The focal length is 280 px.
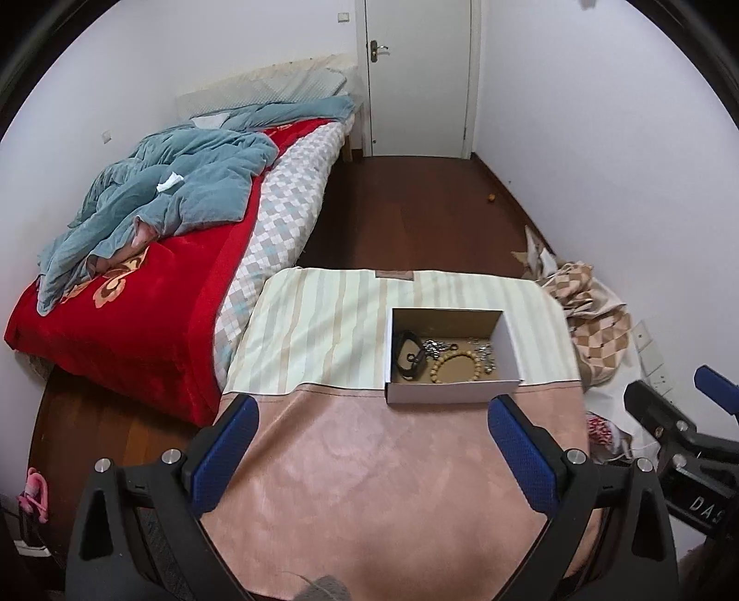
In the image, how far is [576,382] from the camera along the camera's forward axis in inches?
15.05

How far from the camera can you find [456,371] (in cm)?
41.3

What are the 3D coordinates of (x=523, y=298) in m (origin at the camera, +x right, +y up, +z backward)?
(0.296, 0.030, -0.496)

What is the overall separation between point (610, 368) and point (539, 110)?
130.8 cm

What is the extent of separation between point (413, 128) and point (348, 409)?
2.315 meters

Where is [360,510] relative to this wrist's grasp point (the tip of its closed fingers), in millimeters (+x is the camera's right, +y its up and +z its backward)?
(-14, -211, -162)

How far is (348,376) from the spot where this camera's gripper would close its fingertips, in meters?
0.290

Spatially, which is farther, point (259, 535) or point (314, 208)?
point (314, 208)

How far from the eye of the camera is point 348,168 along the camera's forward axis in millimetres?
1982

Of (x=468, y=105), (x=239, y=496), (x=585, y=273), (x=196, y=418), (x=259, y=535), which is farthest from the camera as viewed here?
(x=468, y=105)

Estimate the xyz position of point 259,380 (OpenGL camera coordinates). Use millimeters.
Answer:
(-175, -104, -406)

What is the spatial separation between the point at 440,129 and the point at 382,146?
0.519 meters

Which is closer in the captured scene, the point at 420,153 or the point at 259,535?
the point at 259,535

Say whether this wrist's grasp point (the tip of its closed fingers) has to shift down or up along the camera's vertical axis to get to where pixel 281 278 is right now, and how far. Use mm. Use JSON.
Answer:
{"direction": "up", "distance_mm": 107}

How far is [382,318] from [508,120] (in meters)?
1.766

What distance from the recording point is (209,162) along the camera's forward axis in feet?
2.470

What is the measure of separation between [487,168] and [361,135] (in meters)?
1.053

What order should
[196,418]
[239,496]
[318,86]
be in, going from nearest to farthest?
[239,496] → [196,418] → [318,86]

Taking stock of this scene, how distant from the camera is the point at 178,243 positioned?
22.84 inches

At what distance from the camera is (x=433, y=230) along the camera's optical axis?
1.420 m

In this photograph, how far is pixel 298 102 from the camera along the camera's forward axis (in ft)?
5.092

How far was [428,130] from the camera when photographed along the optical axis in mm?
1955

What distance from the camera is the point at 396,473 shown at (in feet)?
1.060

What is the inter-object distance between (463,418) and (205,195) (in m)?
0.768

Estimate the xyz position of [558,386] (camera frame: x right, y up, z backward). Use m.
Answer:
(0.306, -0.120, -0.382)

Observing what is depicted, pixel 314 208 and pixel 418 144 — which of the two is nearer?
pixel 314 208

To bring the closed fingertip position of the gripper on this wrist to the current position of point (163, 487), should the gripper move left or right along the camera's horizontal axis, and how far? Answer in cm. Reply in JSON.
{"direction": "left", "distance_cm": 5.7}
